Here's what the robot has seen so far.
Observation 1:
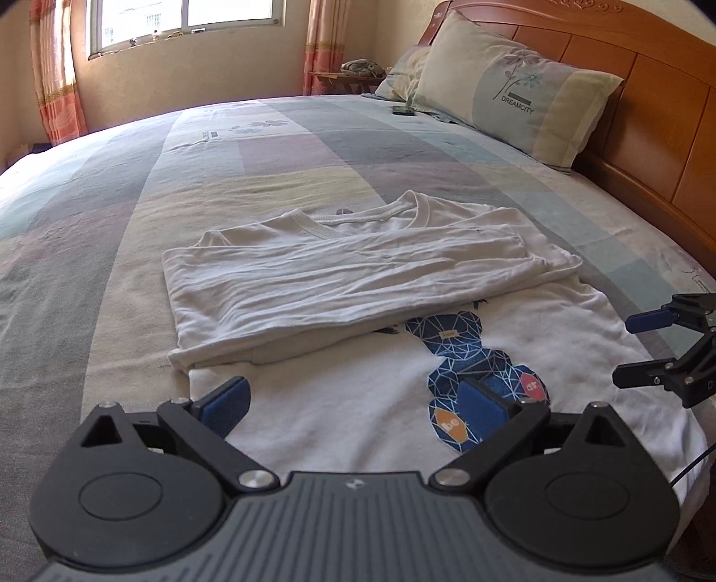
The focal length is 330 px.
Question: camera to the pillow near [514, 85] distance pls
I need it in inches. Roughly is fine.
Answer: 27 inches.

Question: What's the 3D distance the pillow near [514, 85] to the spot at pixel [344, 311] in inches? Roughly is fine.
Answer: 34 inches.

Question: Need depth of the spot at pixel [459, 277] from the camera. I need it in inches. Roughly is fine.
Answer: 12 inches.

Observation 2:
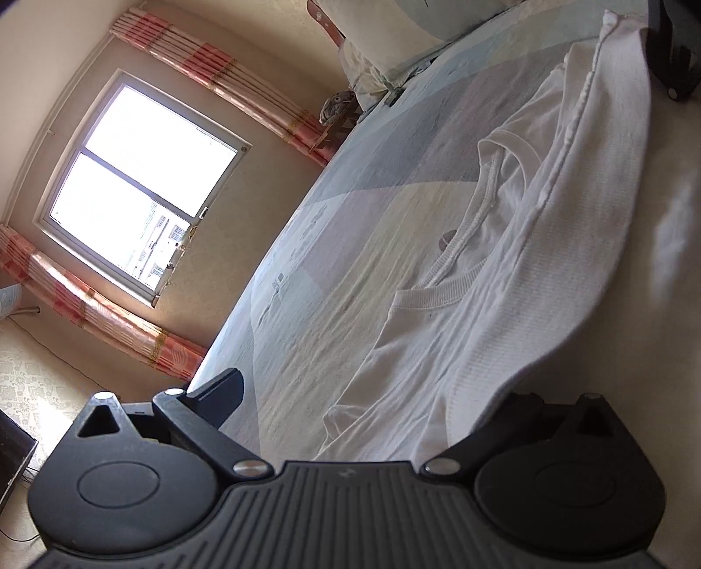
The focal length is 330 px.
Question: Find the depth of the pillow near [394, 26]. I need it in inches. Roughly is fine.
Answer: 26 inches.

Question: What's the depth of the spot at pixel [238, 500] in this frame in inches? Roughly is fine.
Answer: 2 inches.

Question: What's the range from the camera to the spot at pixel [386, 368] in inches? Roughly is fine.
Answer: 9 inches.

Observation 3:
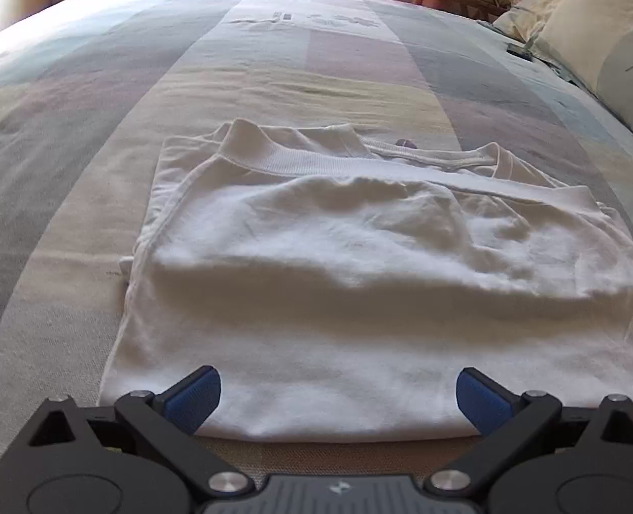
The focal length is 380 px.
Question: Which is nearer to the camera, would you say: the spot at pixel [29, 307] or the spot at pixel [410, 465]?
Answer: The spot at pixel [410, 465].

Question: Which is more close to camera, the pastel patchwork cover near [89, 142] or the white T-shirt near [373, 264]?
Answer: The white T-shirt.

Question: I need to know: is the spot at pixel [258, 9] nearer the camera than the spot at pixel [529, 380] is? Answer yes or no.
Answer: No.

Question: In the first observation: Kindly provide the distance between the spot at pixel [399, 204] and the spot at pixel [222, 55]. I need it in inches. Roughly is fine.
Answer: 85 inches.

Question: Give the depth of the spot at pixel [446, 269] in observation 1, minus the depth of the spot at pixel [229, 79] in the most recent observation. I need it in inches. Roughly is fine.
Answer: -4 inches.

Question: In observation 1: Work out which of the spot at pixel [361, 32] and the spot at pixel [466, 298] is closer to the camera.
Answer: The spot at pixel [466, 298].

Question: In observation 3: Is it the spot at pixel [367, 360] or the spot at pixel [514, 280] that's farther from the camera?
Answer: The spot at pixel [514, 280].

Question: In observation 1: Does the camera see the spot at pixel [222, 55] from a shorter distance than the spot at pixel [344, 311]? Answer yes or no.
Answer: No.

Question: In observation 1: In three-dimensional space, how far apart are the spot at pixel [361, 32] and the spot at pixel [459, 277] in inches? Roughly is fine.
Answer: 97 inches.

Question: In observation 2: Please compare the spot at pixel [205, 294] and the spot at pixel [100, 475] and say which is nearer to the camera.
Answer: The spot at pixel [100, 475].

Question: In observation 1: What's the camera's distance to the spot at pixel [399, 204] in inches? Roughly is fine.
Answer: 17 inches.

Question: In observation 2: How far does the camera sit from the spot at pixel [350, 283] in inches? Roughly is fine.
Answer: 15 inches.

